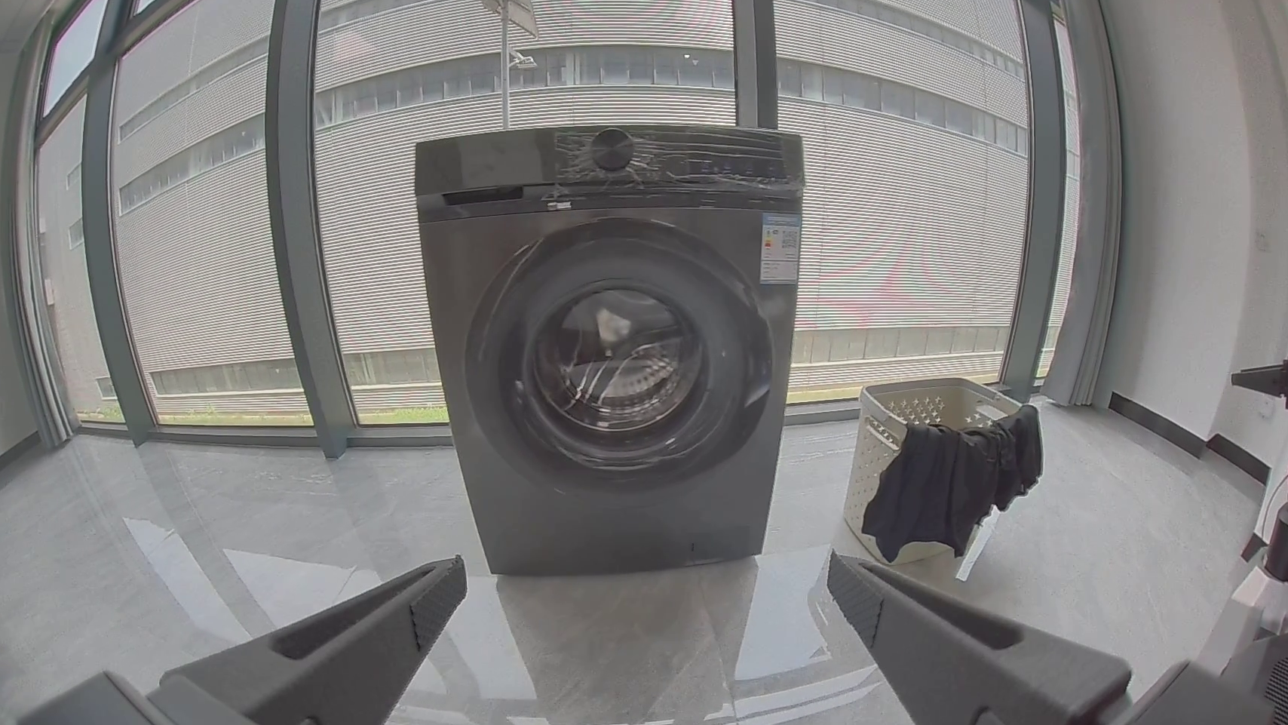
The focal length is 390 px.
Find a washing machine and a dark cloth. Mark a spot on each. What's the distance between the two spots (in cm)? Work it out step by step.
Washing machine: pixel (611, 275), depth ≈ 56.5 cm
Dark cloth: pixel (943, 484), depth ≈ 58.3 cm
Gap in the image plane ≈ 68.6 cm
Depth gap = 58.3 − 56.5 = 1.8 cm
Distance = √(gap in the image plane² + depth gap²) = √(68.6² + 1.8²) = 68.6 cm
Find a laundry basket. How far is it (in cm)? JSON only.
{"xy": [958, 403], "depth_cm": 83.8}
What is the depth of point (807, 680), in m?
0.52
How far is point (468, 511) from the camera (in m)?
0.96
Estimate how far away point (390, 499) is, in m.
0.98
